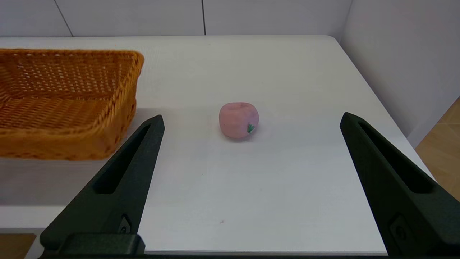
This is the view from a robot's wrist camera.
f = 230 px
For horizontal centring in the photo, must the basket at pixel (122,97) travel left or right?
right
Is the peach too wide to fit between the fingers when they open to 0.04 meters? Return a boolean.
True
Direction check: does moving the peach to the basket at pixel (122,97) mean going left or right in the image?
left
